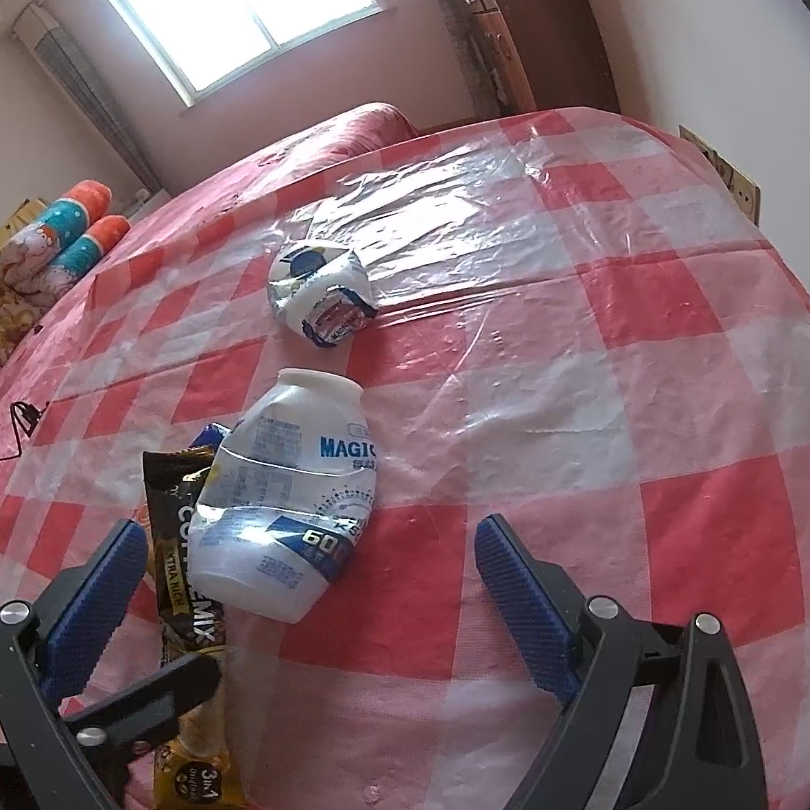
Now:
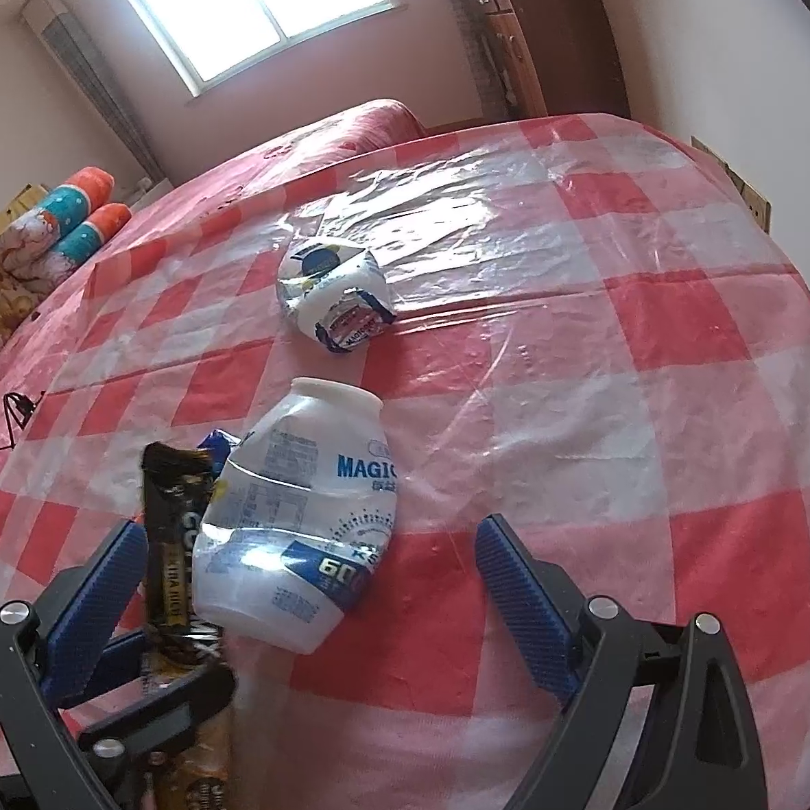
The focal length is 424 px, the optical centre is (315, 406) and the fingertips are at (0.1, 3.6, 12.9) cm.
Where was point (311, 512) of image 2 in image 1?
[296, 490]
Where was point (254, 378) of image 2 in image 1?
[248, 375]
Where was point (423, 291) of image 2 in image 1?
[404, 286]
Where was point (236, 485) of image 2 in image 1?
[227, 468]
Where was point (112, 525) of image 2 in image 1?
[113, 523]
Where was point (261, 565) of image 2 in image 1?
[249, 537]
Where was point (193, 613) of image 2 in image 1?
[194, 598]
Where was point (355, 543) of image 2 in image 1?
[337, 516]
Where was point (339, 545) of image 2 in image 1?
[322, 518]
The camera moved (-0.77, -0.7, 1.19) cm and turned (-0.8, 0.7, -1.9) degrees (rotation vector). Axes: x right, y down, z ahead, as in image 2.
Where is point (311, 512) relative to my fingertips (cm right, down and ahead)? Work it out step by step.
Same point in image 1: (296, 490)
Lens distortion: small
Corrected for the turn = (296, 490) rotated by (0.8, -0.7, 1.9) degrees = (288, 483)
Disparity in y = 483 − 512 = -29 px
Pixels from centre = 483 − 406 = 77 px
Depth = (focal length × move down − pixels from centre × move ahead) ÷ disparity = (424 × (-0.7) − 77 × 1.19) ÷ (-29) = (-296.8 − 91.63) ÷ (-29) = -388.43 ÷ (-29) = 13.4 cm
Right of the camera = (x − centre x) × depth ÷ focal length = (311 − 315) × 13.4 ÷ 424 = -0.1 cm
Down from the camera = (y − centre y) × depth ÷ focal length = (512 − 406) × 13.4 ÷ 424 = 3.4 cm
Offset = (right, down, depth) − fingertips = (-0.1, 3.4, 13.4) − (0.1, 3.6, 12.9) = (-0.2, -0.2, 0.5) cm
Would closing now pinch that exact spot? maybe
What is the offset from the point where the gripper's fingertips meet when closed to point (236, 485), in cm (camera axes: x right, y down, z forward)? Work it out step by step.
Same point in image 1: (227, 468)
Lens distortion: small
Corrected for the turn = (227, 468) rotated by (0.8, -0.7, 1.9) degrees = (220, 459)
Disparity in y = 459 − 485 = -26 px
Pixels from centre = 459 − 406 = 53 px
Depth = (focal length × move down − pixels from centre × move ahead) ÷ disparity = (424 × (-0.7) − 53 × 1.19) ÷ (-26) = (-296.8 − 63.07) ÷ (-26) = -359.87 ÷ (-26) = 13.8 cm
Right of the camera = (x − centre x) × depth ÷ focal length = (236 − 315) × 13.8 ÷ 424 = -2.6 cm
Down from the camera = (y − centre y) × depth ÷ focal length = (485 − 406) × 13.8 ÷ 424 = 2.6 cm
Offset = (right, down, depth) − fingertips = (-2.6, 2.6, 13.8) − (0.1, 3.6, 12.9) = (-2.7, -1.0, 0.9) cm
Would closing now pinch that exact spot? maybe
